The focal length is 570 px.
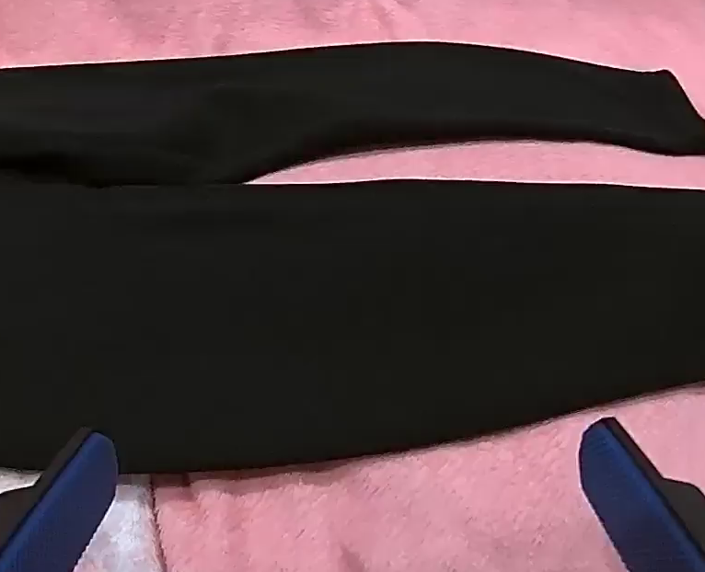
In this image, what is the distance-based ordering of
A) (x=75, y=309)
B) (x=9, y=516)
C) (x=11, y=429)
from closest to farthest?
(x=9, y=516), (x=11, y=429), (x=75, y=309)

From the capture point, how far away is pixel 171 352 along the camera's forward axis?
22.7 cm

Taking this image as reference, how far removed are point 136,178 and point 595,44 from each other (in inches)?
16.90

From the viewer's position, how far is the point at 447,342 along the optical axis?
23.8 cm

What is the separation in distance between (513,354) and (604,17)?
458 mm

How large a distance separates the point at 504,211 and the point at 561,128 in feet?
0.413

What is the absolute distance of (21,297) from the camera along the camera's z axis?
0.237 m

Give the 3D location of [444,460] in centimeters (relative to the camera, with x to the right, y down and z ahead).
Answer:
(3.7, 7.0, 21.9)

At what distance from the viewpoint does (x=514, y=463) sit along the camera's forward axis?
8.58 inches

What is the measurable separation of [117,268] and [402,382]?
0.141m

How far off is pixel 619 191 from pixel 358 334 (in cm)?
16.7

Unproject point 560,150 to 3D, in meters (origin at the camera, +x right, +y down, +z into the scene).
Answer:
(0.138, -0.089, 0.351)

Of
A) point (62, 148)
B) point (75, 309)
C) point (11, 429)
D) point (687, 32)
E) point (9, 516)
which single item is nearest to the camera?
point (9, 516)

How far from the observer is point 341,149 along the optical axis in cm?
34.9

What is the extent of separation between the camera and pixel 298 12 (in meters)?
0.487

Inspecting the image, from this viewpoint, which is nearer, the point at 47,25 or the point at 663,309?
the point at 663,309

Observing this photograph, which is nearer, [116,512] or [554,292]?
[116,512]

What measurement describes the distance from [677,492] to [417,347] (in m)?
0.158

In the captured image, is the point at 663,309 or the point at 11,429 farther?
the point at 663,309

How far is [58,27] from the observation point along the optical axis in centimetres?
44.8

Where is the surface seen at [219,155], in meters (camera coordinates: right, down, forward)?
(-0.083, -0.081, 0.341)

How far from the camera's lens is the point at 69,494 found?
0.088 meters

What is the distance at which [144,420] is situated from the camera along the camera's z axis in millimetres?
210
